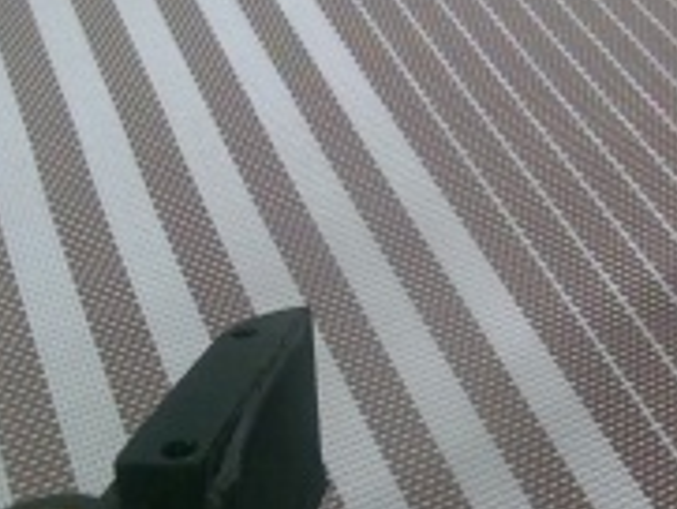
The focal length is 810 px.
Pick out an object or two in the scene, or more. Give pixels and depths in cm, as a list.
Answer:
- placemat (237, 147): 22.4 cm

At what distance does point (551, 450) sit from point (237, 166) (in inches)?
4.30

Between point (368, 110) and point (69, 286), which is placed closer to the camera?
point (69, 286)

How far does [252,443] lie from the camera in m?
0.07

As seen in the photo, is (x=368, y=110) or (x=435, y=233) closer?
(x=435, y=233)

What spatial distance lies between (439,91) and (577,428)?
0.367ft

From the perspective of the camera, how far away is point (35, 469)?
0.17 metres

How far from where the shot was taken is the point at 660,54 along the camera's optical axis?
0.825 ft

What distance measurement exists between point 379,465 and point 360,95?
0.373 ft

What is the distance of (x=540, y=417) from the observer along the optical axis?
0.17 m

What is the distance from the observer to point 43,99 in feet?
0.77

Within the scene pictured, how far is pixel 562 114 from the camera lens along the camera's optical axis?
233 mm

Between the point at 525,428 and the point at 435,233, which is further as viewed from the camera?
the point at 435,233

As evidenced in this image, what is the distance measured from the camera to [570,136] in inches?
8.96

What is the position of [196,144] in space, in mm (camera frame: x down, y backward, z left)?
(-29, -224, 36)

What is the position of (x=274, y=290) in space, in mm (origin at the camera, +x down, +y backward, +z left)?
(9, -195, 14)

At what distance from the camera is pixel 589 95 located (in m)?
0.24

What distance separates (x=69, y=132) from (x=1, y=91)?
0.082 ft
